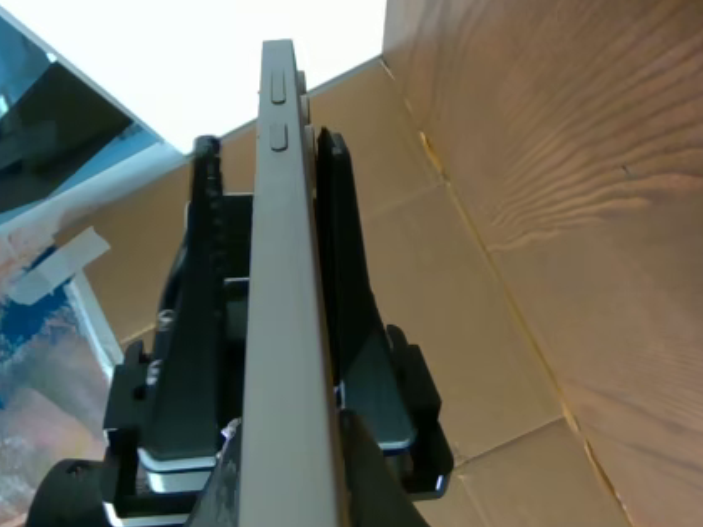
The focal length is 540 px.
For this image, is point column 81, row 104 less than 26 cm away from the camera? No.
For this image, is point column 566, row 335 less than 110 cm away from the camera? Yes.
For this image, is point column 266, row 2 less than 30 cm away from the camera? No.
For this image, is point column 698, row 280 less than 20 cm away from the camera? No.
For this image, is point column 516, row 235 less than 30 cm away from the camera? No.
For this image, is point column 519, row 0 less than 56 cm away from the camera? Yes.
